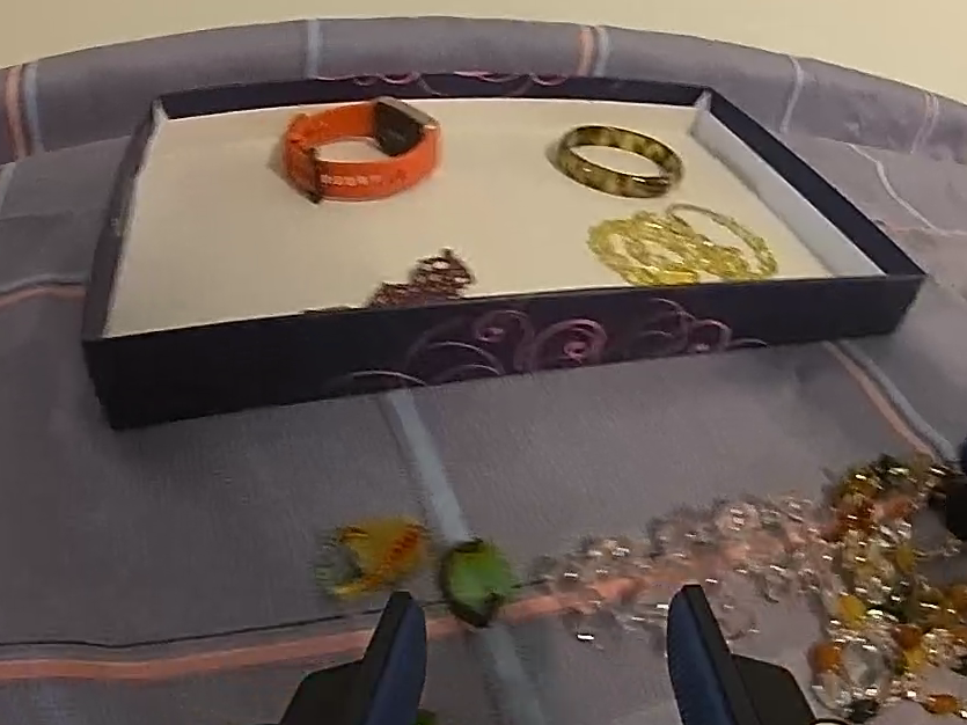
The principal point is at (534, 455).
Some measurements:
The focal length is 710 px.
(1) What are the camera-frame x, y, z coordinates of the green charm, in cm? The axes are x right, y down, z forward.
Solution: (-1.5, 3.4, 15.6)
